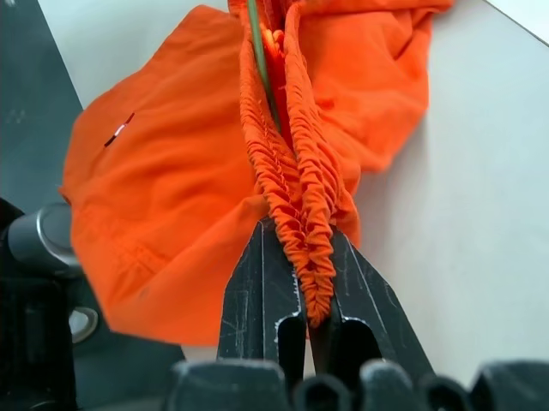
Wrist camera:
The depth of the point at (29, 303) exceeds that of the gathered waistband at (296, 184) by 0.29m.
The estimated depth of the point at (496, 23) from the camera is 0.31m.
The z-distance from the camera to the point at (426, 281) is 0.22m.
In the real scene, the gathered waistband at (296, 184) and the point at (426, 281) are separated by 0.18m, point to point.
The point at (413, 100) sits 0.24m from the camera.
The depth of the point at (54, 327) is 0.38m.
